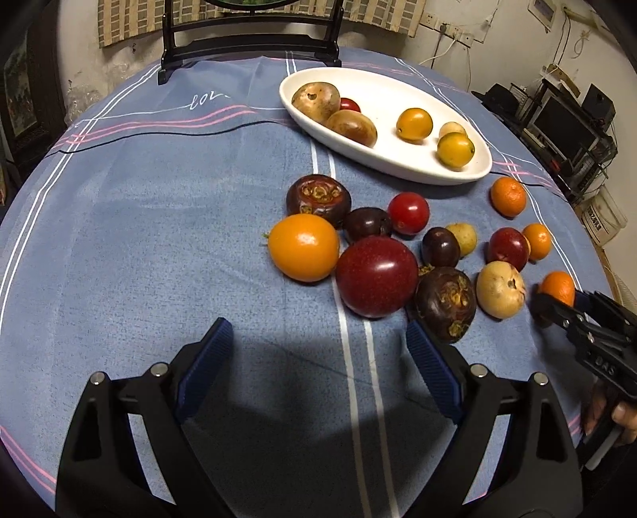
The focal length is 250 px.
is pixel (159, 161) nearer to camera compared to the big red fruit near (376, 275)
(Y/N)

N

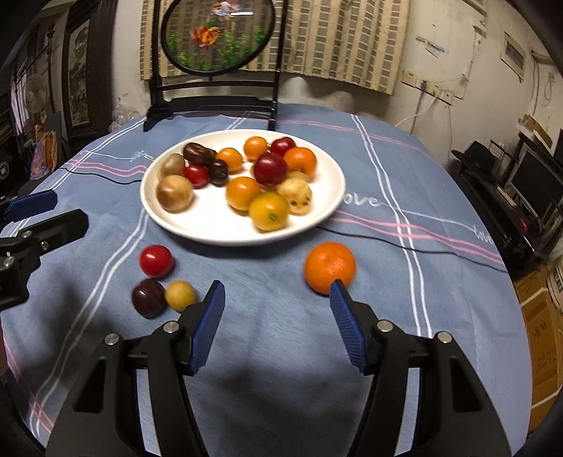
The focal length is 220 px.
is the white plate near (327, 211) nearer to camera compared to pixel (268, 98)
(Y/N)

Y

